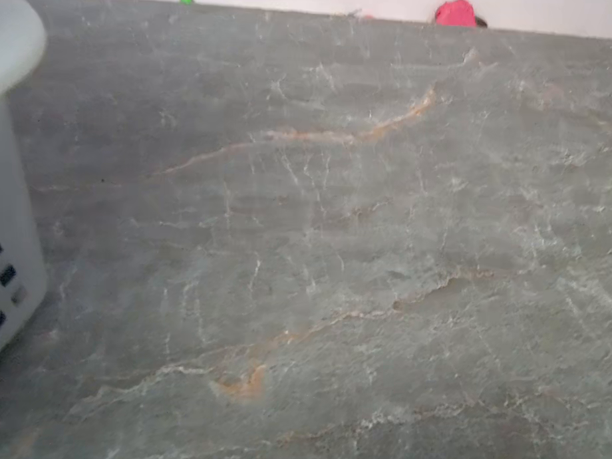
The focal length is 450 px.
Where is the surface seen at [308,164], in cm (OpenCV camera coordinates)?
(0.5, -3.5, 26.8)

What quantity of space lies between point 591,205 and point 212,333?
210 mm

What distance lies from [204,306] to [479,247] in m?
0.13

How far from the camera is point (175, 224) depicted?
0.25 metres

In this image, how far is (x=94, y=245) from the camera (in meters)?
0.24

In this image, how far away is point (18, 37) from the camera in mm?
153

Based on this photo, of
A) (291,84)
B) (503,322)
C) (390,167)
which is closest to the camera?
(503,322)

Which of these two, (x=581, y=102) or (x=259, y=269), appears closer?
(x=259, y=269)

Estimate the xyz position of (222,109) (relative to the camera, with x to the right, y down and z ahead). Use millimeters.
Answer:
(-47, -69, 309)

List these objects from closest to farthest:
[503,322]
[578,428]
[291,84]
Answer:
[578,428] < [503,322] < [291,84]

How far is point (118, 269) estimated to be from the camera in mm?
231

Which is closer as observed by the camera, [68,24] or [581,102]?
[581,102]

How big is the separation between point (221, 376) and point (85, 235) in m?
0.10

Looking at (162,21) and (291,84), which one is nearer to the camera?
(291,84)

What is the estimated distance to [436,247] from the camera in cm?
22.1

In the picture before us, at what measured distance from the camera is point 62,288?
22.7cm

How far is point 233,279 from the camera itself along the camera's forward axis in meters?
0.22

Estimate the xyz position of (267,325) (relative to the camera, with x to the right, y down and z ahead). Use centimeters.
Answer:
(-1.4, 3.9, 20.3)

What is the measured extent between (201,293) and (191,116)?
12.7cm

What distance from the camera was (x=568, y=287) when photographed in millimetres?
196

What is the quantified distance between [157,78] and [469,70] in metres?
0.22

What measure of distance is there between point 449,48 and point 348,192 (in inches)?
7.02

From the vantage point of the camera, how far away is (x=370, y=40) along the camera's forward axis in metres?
0.36
